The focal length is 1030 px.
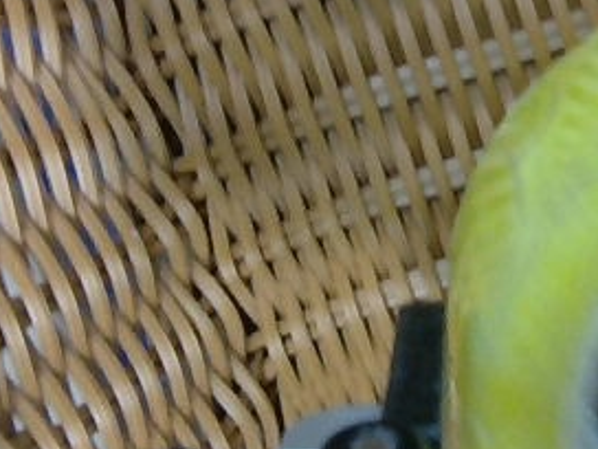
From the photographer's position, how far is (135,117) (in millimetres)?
190

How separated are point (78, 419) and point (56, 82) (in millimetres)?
55

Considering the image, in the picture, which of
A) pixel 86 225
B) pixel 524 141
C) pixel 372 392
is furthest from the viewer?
pixel 372 392

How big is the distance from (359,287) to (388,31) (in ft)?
0.16

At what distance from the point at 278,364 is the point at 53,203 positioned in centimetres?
5.4

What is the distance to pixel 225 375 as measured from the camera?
0.20 meters

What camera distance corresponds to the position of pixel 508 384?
5.61 inches

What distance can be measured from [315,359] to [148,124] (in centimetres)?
5.4

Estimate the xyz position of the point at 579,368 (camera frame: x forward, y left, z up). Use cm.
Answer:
(14.0, -3.8, -2.0)

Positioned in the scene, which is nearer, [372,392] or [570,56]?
[570,56]

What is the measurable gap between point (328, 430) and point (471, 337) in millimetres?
27

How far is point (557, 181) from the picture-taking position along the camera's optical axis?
14.0 centimetres

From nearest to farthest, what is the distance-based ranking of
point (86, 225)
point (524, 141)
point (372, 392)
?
1. point (524, 141)
2. point (86, 225)
3. point (372, 392)

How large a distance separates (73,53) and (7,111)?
0.02 meters

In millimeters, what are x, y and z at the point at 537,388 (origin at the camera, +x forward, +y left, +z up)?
(141, -33, -23)

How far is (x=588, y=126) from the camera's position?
0.14m

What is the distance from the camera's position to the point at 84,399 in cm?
17.9

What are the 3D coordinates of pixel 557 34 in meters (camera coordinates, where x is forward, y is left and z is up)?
(0.176, -0.045, 0.034)

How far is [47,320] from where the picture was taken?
174mm

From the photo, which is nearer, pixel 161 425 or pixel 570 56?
pixel 570 56

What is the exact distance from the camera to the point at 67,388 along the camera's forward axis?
0.18 meters

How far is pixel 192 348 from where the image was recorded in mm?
193
